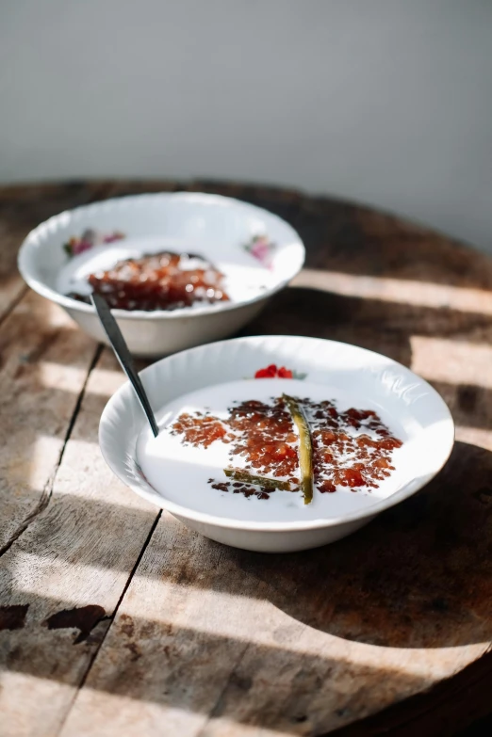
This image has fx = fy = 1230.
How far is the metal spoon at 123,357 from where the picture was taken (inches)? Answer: 25.4
